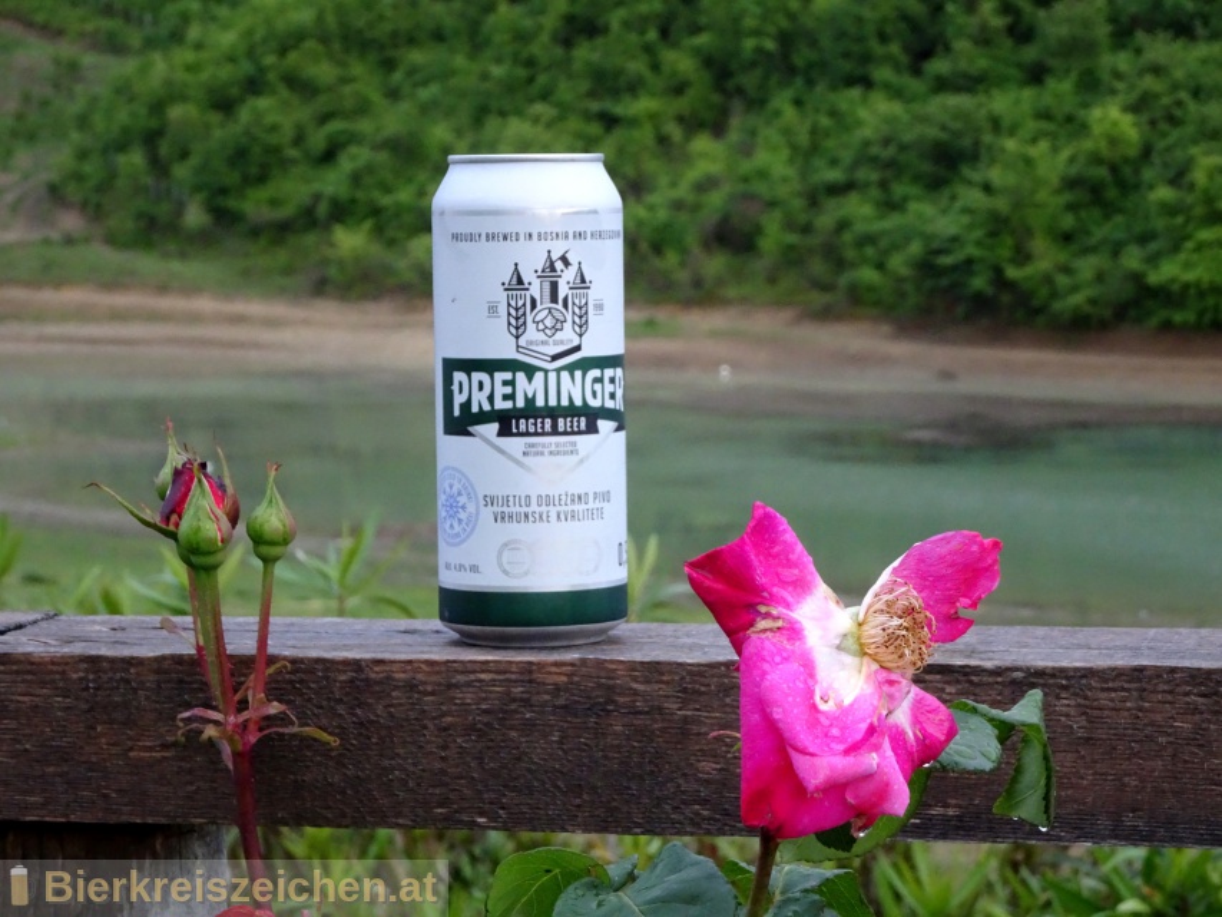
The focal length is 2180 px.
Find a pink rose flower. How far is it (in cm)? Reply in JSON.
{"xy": [835, 669], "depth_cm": 55.2}
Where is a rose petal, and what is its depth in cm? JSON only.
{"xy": [757, 576], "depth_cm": 56.0}
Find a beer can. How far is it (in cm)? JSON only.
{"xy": [532, 399], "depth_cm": 75.8}
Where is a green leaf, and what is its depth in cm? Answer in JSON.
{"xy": [1027, 764], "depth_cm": 58.8}
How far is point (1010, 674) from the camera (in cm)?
77.5
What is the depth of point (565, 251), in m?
0.755
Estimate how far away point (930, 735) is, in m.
0.557
